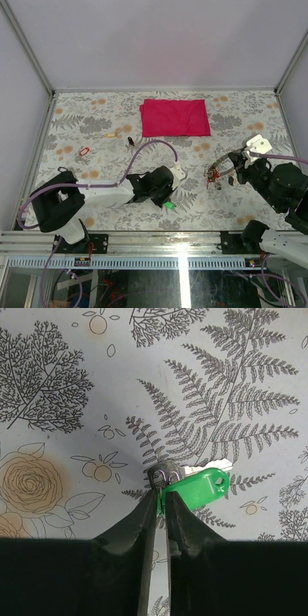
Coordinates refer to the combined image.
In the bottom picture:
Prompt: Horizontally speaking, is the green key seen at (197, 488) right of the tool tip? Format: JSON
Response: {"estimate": true}

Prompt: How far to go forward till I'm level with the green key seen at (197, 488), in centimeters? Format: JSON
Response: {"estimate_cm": 0.6}

